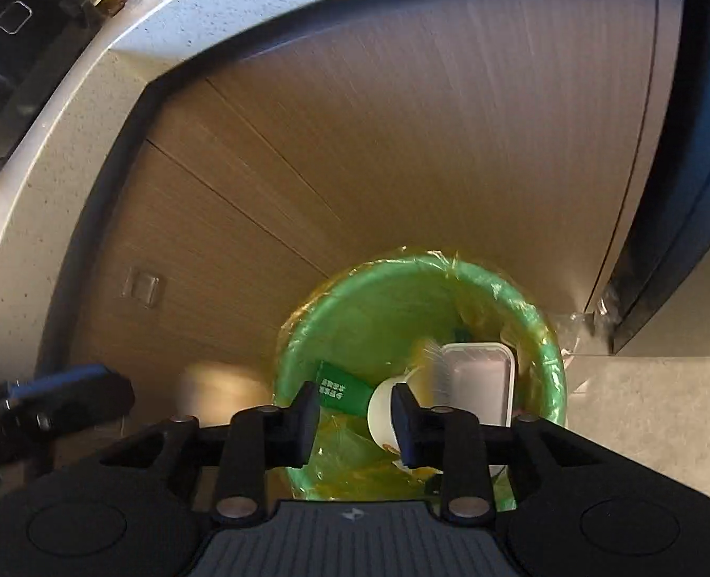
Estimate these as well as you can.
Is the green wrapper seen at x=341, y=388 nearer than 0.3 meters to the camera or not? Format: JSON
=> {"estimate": false}
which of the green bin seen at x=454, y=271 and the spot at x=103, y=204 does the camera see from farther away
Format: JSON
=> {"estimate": "green bin seen at x=454, y=271"}
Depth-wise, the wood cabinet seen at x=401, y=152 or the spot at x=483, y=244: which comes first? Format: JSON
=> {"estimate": "wood cabinet seen at x=401, y=152"}
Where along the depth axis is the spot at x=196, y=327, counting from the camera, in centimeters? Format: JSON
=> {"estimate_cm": 35.4}
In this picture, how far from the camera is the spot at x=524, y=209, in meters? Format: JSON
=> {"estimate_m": 0.395}
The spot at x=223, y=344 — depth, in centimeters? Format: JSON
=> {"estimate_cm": 38.9}
